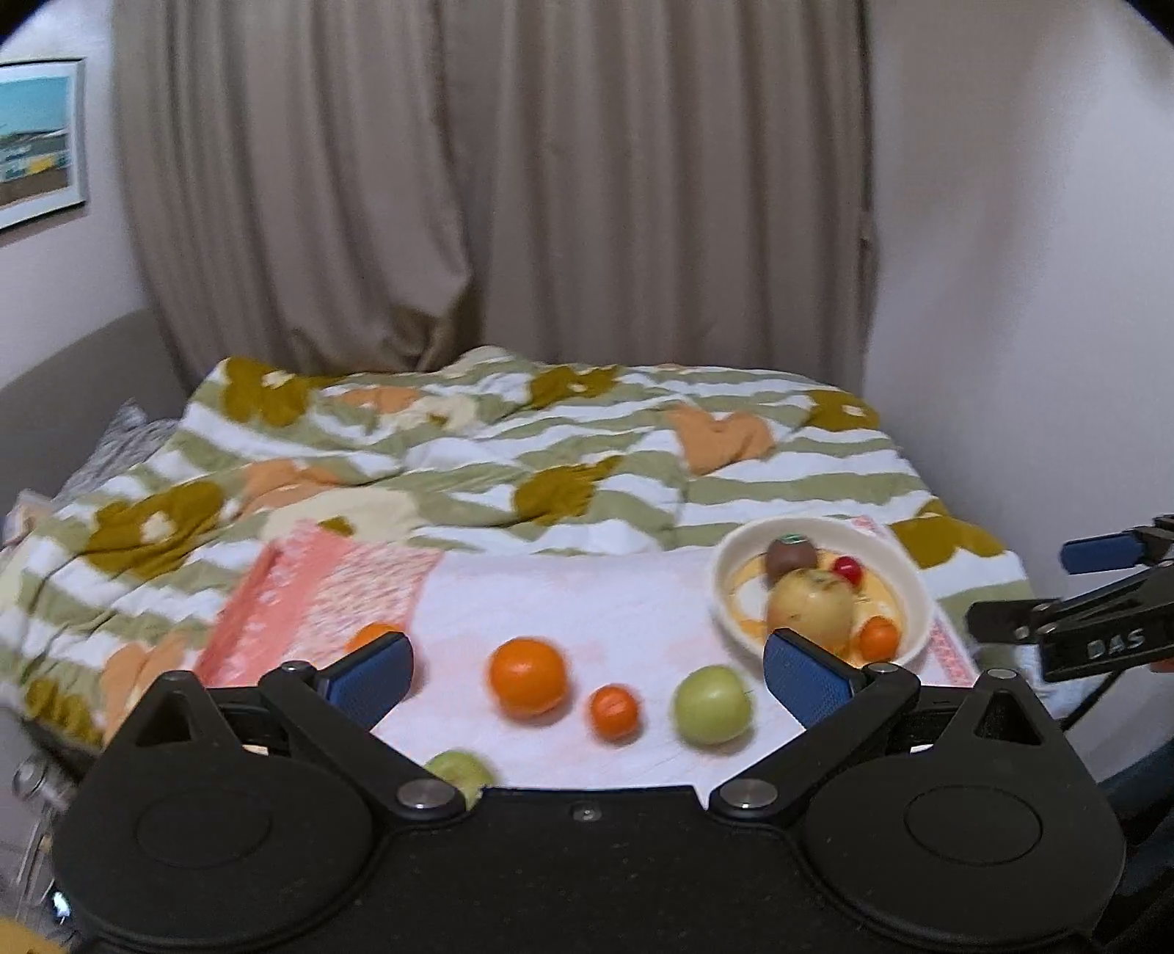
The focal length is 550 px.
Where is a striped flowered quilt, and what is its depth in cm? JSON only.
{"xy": [495, 452], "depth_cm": 105.1}
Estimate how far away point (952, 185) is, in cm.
80.7
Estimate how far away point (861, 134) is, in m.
1.05
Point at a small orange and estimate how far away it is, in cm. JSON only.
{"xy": [527, 671], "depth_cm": 35.9}
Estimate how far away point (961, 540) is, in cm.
62.0
